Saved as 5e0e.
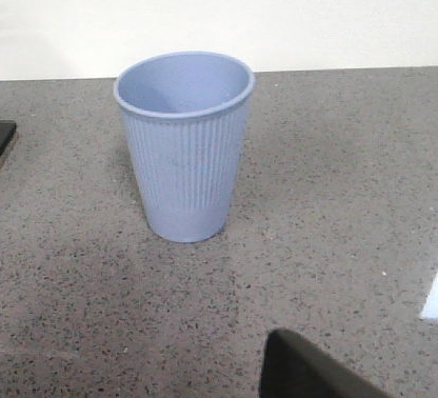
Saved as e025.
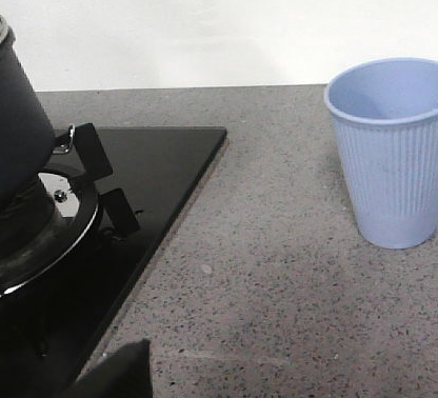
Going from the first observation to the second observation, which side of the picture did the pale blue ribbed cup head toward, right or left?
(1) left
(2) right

(2) right

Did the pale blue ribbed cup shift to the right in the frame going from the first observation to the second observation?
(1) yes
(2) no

(1) yes

